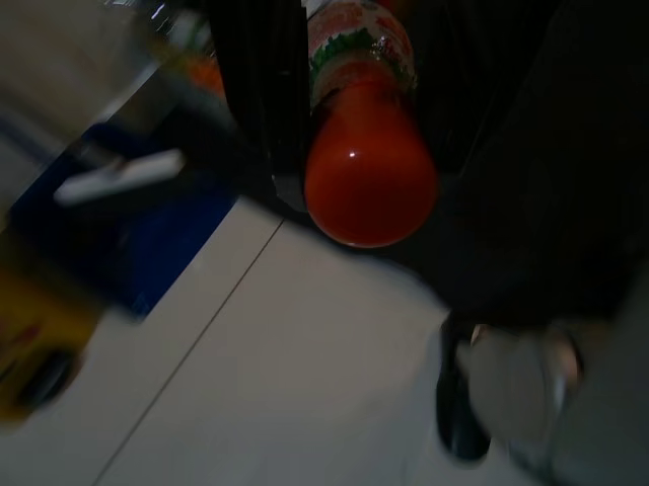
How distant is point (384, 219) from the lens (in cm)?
7.3

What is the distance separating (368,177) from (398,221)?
0.01m

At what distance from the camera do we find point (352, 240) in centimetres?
7.6

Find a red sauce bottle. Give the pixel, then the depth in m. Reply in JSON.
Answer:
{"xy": [370, 172], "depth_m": 0.069}

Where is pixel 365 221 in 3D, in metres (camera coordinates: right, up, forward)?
(0.007, 0.003, 0.073)

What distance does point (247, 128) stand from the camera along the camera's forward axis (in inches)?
2.85

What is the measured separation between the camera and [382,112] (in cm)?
7.6

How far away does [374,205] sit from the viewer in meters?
0.07

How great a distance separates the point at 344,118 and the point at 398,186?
0.02 m

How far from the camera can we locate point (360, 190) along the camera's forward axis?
0.07 m

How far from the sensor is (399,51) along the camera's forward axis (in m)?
0.11

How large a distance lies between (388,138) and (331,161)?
11 mm

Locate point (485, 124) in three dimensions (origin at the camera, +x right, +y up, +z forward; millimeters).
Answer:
(27, 19, 69)

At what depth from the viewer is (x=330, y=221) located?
74mm

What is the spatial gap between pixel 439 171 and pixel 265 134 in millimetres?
34
